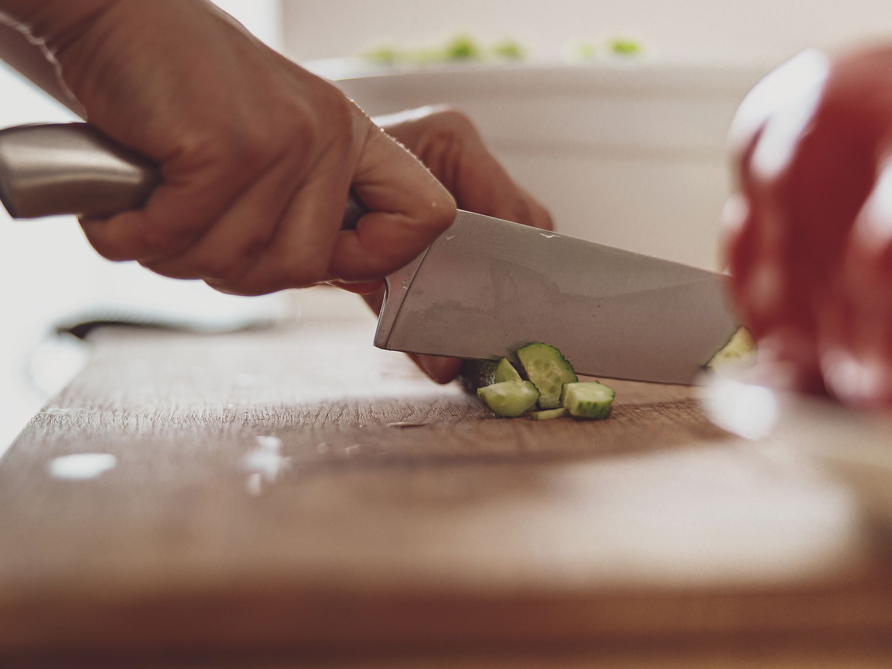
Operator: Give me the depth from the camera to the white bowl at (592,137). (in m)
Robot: 0.620 m.
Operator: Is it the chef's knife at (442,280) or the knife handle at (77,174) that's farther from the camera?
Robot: The chef's knife.
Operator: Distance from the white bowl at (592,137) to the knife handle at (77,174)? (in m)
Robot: 0.322 m.
